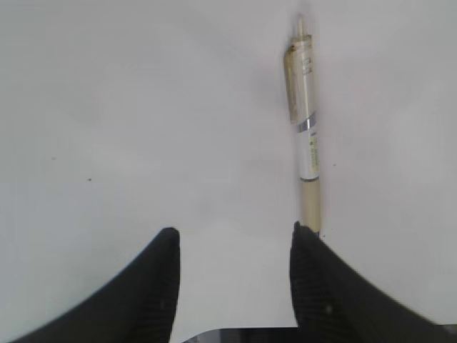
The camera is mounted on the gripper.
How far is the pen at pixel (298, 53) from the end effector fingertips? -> The gap is 118 millimetres.
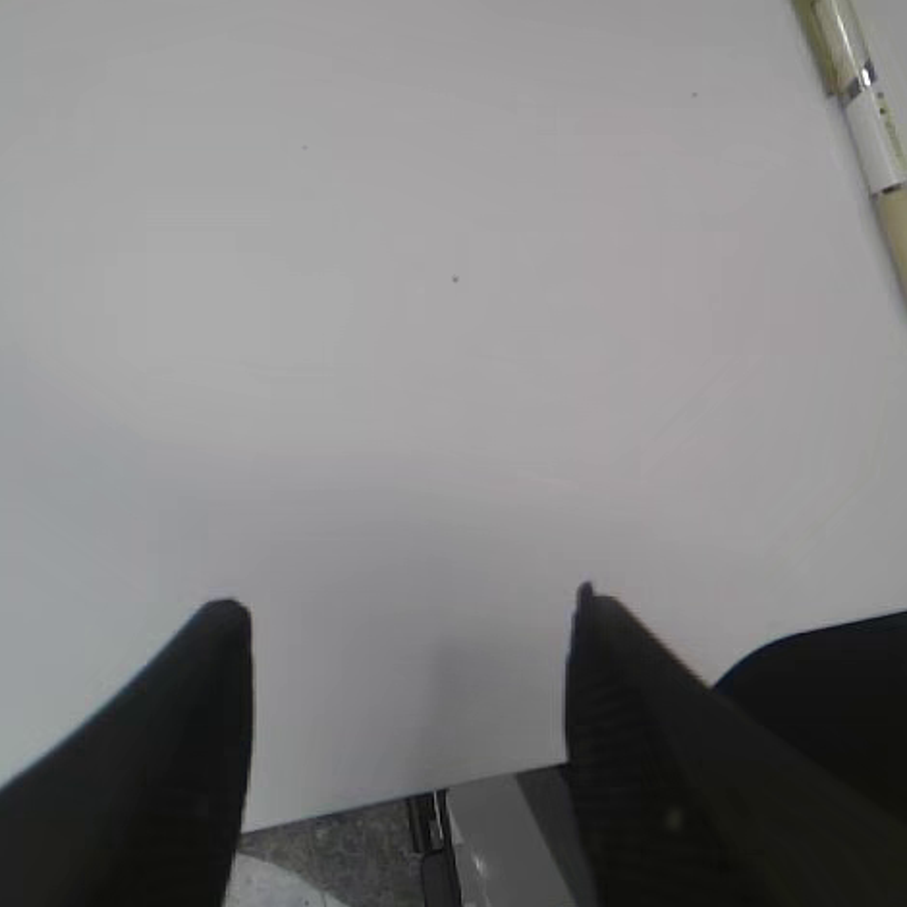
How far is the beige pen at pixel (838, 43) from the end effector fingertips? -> The gap is 272 millimetres.
